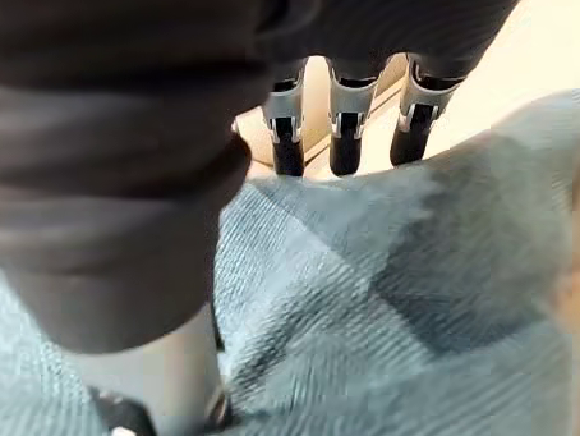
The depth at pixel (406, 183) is 137 mm.
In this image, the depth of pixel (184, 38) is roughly 46 mm.
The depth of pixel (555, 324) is 112 mm.
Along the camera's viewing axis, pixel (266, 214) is 132 mm out.
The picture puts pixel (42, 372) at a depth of 114 mm.
